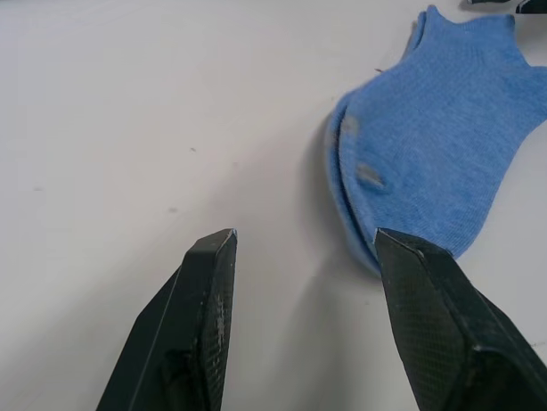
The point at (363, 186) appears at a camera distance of 0.143 m.
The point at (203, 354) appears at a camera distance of 0.061 m.
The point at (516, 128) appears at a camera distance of 0.195 m.
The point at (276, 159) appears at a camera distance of 0.151 m.
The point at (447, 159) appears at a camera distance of 0.167 m.
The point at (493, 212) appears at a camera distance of 0.166 m.
